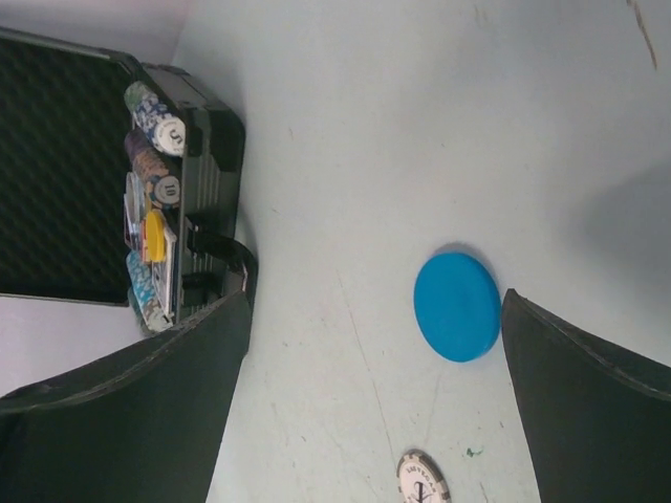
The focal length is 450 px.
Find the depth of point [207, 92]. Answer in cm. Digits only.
44.7
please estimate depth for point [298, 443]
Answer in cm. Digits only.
36.8
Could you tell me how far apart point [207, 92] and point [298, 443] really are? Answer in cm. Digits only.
33.2
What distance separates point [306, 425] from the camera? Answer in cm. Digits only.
35.2
